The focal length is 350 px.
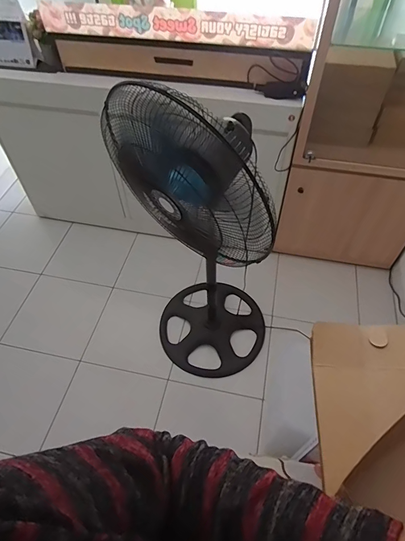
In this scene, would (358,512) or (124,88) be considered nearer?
(358,512)

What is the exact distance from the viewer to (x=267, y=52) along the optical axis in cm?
124.9

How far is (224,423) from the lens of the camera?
135.6 centimetres

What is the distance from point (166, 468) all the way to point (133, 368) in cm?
125.5

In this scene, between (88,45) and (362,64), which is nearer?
(362,64)

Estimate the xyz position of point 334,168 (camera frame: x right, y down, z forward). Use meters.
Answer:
(0.530, -0.409, 1.414)

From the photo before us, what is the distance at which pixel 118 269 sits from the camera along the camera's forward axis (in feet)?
6.028

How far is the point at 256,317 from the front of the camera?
5.285ft

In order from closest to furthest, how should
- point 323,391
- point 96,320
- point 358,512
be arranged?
point 358,512
point 323,391
point 96,320

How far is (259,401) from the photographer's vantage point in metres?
1.384

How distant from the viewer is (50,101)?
155.8 centimetres

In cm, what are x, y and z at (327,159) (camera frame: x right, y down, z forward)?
(50.0, -44.1, 140.1)

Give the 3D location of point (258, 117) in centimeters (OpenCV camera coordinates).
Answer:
(20.8, -56.7, 130.3)

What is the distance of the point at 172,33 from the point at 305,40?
0.473 metres

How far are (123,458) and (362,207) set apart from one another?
1535 mm

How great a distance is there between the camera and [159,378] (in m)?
1.475

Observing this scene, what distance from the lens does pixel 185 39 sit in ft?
4.165

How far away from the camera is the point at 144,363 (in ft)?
4.987

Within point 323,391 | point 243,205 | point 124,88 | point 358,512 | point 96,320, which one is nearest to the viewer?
point 358,512

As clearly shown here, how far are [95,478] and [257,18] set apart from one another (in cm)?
137.8

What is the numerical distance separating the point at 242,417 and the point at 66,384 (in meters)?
0.736

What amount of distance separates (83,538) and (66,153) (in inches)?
74.12

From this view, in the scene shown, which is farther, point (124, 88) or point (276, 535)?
point (124, 88)
